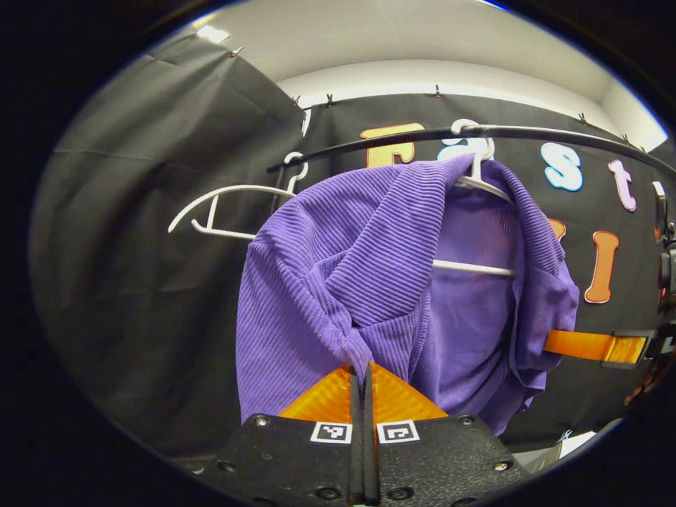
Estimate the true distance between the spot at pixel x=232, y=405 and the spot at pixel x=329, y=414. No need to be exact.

around 915 mm

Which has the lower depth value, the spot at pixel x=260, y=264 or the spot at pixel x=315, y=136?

the spot at pixel x=260, y=264

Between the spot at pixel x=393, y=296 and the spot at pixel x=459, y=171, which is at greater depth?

the spot at pixel x=459, y=171

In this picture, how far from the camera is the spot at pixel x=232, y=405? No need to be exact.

around 617 mm

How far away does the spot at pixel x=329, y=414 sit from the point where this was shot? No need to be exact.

around 75 mm

